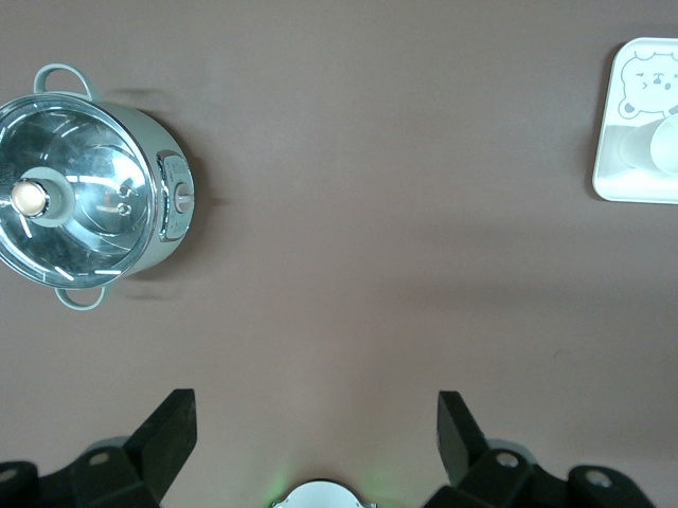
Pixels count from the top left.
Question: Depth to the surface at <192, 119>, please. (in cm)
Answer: I'd estimate 61.1 cm.

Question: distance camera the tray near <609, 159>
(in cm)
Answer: 59.4 cm or so.

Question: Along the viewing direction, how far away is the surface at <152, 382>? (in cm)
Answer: 70.5 cm from the camera.

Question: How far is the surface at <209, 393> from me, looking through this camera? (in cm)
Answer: Somewhere near 70.4 cm.

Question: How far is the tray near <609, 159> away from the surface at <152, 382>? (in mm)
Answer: Close to 811 mm.

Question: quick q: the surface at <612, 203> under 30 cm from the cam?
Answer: No.

